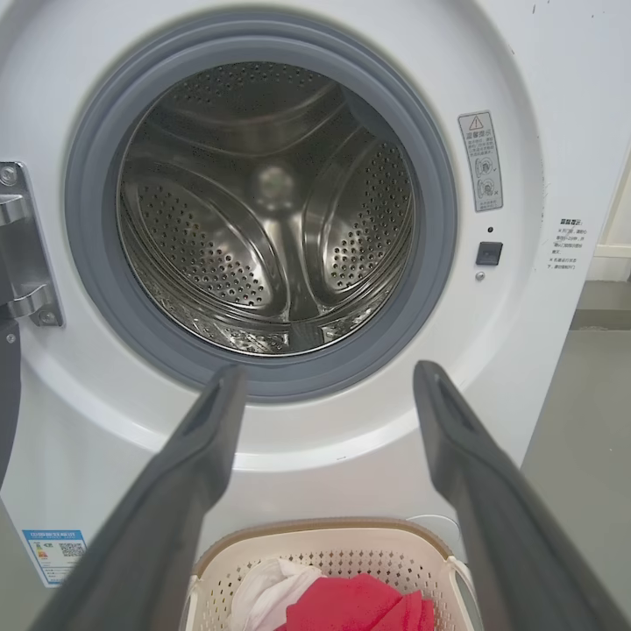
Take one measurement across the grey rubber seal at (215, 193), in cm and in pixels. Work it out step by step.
Real size ≈ 33.2 cm
Opposite edges: (68, 161), (454, 247)
Apparent size = sqrt((454 - 68)^2 + (247 - 161)^2) = 395 px
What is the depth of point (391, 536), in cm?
51.8
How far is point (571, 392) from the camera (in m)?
1.06
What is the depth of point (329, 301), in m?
0.80
